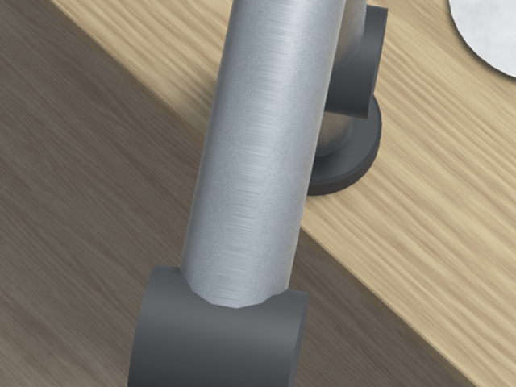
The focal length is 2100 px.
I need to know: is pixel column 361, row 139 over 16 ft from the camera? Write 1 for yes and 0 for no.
0
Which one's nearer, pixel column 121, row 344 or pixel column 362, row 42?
pixel column 362, row 42
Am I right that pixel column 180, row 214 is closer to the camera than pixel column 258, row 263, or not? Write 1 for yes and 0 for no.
0
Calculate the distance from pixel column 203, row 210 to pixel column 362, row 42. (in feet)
1.5
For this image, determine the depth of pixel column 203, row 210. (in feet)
5.1
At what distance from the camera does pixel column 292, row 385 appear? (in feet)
5.3
